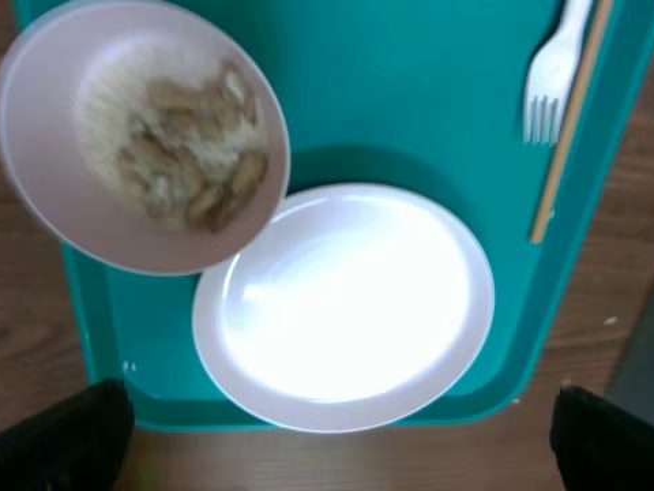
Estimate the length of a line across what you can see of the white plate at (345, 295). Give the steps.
Actual span ≈ 18.6 cm
Edges: (241, 408), (452, 216)
Span in the image = √((452 − 241)² + (408 − 216)²) = 285 px
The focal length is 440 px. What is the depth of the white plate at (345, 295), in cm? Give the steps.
Depth = focal length × actual span / span in the image = 440 × 18.6 / 285 = 28.7 cm
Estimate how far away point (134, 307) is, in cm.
27.4
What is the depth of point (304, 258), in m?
0.270
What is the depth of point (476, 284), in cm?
28.1
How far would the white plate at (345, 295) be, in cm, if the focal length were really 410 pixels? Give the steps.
Depth = focal length × actual span / span in the image = 410 × 18.6 / 285 = 26.8 cm
